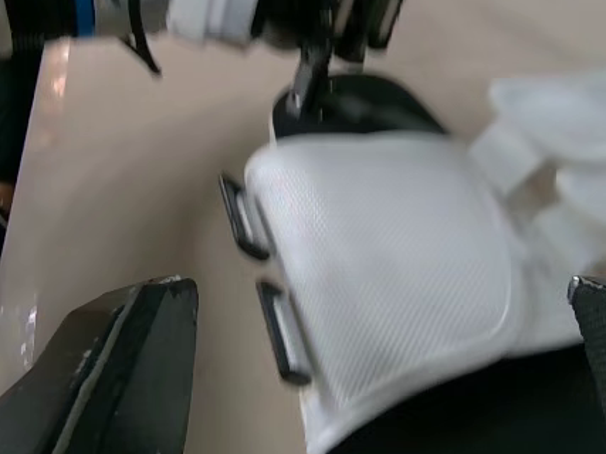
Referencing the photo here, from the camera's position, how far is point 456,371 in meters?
0.139

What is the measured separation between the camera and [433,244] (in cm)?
16.7

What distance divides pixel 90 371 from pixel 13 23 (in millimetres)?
254

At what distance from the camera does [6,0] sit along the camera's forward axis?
257 mm

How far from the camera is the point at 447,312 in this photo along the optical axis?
5.86 inches

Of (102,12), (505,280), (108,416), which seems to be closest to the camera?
(108,416)

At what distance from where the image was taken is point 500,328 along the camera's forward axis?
14.4 cm

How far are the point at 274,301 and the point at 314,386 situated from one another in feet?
0.093

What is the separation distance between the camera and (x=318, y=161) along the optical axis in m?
0.192

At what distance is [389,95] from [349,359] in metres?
0.155

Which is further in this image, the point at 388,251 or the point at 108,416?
the point at 388,251

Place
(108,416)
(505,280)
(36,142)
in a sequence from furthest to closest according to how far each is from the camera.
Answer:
(36,142) > (505,280) > (108,416)

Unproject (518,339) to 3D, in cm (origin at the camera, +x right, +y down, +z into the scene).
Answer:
(5.8, 3.0, 14.5)

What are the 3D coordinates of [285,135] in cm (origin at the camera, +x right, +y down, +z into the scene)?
(-0.7, -4.1, 24.8)

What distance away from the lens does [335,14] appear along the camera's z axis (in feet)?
0.739

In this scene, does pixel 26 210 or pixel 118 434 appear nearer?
pixel 118 434

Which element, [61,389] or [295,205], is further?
[295,205]

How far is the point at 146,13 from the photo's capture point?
0.912ft

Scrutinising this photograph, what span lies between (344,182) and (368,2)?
0.097 m

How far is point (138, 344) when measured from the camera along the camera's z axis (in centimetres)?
7.1

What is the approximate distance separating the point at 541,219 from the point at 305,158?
0.268ft

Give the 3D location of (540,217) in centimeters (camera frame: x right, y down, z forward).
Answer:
(7.9, -0.3, 18.0)
